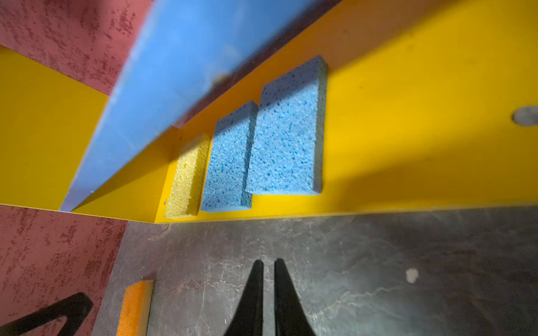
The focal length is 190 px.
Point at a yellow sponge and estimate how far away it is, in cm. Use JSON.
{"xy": [185, 193], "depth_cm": 27.4}
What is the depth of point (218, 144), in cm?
25.0
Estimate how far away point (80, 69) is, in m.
0.459
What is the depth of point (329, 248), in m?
0.141
